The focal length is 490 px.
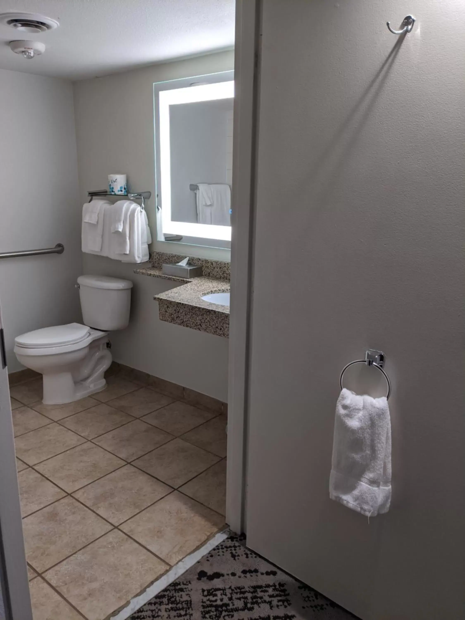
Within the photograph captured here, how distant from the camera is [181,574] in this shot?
1775mm

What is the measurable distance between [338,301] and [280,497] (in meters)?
0.77

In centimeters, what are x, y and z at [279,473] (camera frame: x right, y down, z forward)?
(17, 59, 175)

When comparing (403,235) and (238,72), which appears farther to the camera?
(238,72)

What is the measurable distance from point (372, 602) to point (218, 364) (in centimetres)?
157

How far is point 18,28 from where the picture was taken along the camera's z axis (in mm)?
2084

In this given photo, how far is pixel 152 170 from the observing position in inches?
116

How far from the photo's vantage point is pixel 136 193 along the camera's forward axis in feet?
9.99

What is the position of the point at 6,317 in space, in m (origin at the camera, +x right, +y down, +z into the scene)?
(-1.48, 0.05, 3.20)

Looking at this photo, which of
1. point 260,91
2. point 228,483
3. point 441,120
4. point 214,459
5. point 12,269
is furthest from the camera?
point 12,269

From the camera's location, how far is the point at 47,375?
306cm

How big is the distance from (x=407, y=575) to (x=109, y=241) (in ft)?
7.80

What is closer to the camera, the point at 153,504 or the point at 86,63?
the point at 153,504

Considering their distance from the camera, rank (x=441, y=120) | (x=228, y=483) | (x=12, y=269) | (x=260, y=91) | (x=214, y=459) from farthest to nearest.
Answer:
(x=12, y=269) > (x=214, y=459) > (x=228, y=483) > (x=260, y=91) > (x=441, y=120)

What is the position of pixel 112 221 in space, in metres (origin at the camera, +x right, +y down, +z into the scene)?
(-0.73, -0.54, 2.99)

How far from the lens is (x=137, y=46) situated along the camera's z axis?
2379mm

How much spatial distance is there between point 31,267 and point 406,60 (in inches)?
109

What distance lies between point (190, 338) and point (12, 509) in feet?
6.16

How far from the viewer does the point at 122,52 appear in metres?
2.48

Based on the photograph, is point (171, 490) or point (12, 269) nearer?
point (171, 490)

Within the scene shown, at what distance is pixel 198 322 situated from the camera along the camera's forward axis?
219 cm

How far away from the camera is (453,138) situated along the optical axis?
1202 millimetres

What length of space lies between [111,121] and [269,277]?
79.8 inches
